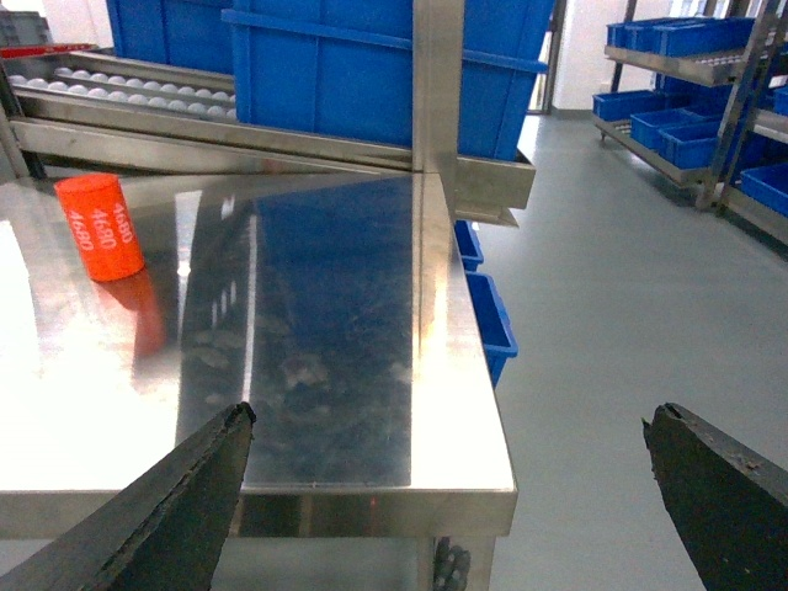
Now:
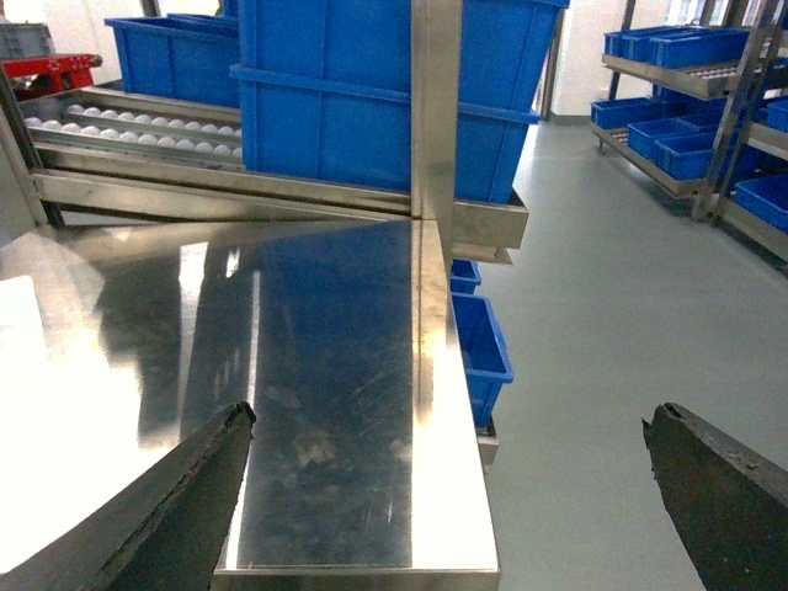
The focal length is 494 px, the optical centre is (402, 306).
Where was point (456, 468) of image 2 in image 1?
[463, 390]
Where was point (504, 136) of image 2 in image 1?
[510, 86]
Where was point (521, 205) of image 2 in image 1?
[527, 162]
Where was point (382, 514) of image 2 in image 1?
[379, 433]
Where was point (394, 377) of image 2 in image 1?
[393, 306]
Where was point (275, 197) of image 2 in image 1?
[269, 151]
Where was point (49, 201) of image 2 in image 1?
[30, 151]
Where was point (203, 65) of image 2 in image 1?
[198, 29]
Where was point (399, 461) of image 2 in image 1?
[399, 383]
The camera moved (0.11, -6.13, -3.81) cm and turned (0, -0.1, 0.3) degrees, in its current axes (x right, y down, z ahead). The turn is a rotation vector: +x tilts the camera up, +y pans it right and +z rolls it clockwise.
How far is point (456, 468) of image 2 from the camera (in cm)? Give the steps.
In image 1: (463, 390)
Lens distortion: small
Corrected for the turn = (463, 390) rotated by (0, 0.1, -0.3) degrees = (464, 390)
Disparity in y = 390 - 468 = -78 px
Pixels from centre = 390 - 306 = 84 px
Depth = (focal length · move down - pixels from centre · move ahead) / disparity = (494 · (-6.13) - 84 · (-3.81)) / (-78) = (-3028.22 - (-320.04)) / (-78) = -2708.18 / (-78) = 34.7 cm
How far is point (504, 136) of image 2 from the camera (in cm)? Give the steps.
In image 1: (510, 86)
Lens distortion: small
Corrected for the turn = (510, 86) rotated by (0, 0.1, -0.3) degrees = (510, 85)
Disparity in y = 85 - 136 = -51 px
Pixels from centre = 85 - 306 = -221 px
Depth = (focal length · move down - pixels from centre · move ahead) / disparity = (494 · (-6.13) - (-221) · (-3.81)) / (-51) = (-3028.22 - 842.01) / (-51) = -3870.23 / (-51) = 75.9 cm
